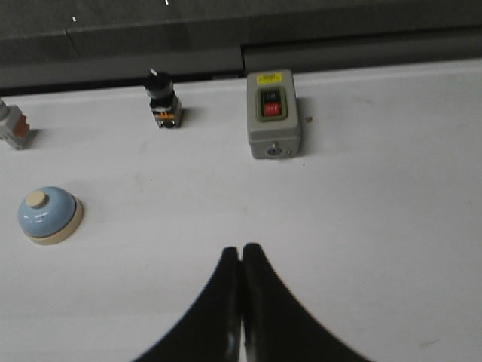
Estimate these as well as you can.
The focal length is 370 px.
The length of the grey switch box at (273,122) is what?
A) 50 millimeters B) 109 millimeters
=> B) 109 millimeters
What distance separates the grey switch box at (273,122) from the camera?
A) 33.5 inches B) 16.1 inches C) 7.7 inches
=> B) 16.1 inches
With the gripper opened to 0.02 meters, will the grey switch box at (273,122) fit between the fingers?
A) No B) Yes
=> A) No
